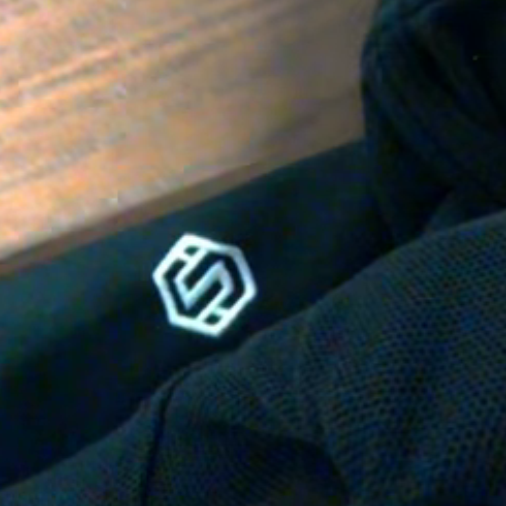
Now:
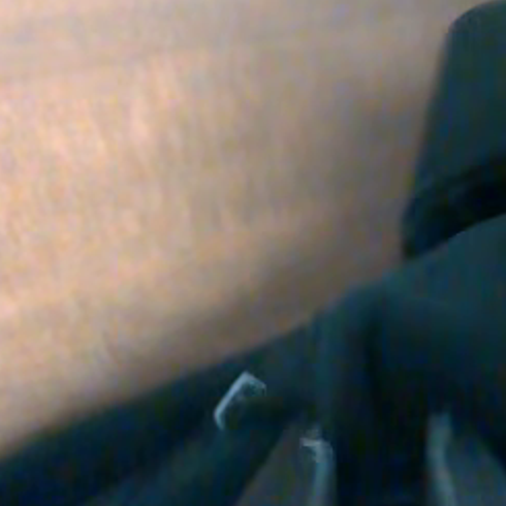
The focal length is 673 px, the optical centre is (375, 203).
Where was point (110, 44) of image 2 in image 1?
out of view
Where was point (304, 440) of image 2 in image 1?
on the gripper
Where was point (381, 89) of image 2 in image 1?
out of view
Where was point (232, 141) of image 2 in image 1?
out of view
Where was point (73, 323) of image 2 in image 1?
out of view
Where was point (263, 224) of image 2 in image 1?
out of view
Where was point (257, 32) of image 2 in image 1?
out of view
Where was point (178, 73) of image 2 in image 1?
out of view
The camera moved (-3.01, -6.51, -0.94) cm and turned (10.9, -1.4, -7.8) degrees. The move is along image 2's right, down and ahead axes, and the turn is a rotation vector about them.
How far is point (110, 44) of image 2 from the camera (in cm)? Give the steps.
Same point in image 1: out of view, so can't triangulate
Depth: about 21.3 cm
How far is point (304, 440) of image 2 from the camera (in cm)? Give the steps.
Same point in image 1: it moves with the camera, so can't triangulate
Depth: about 8.0 cm
